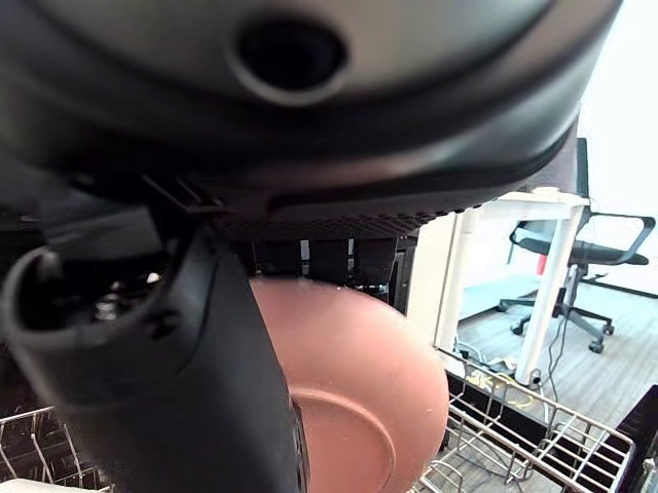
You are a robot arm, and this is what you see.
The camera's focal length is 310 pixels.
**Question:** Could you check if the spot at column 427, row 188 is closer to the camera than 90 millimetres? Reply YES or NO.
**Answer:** YES

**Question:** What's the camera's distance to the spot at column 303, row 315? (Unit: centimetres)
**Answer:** The depth is 11.2 centimetres.

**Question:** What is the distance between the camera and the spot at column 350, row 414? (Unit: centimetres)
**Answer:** I'd estimate 11.6 centimetres.

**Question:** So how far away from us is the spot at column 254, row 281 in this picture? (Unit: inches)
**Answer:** It's roughly 4.4 inches from the lens.

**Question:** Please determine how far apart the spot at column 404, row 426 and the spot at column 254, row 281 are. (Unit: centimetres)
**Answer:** That's roughly 8.5 centimetres.

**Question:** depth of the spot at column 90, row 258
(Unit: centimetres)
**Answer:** Looks like 5.2 centimetres.

